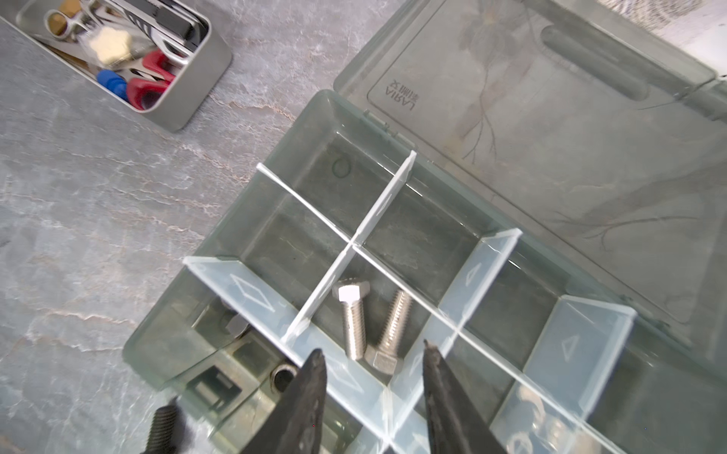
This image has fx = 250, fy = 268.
Tell me the distance between the camera and pixel column 652, row 403. Answer in cm. Digits only.
17.8
Tell me the distance between the camera and pixel column 265, row 89. Answer in cm. Digits only.
22.6
Is pixel column 574, row 214 more distant from the camera than 42cm? (Y/N)
N.
Is pixel column 136, row 167 further back in the scene than pixel column 343, row 426? (Y/N)
Y.
how far is it pixel column 574, row 214 to pixel column 136, row 167
Answer in cm. Digits only.
36.1
At what distance from the camera does pixel column 512, row 118 appear, in cm? Digits only.
21.3
What's the z-distance of pixel column 85, row 280 from the camera, in cm? Digits only.
20.5
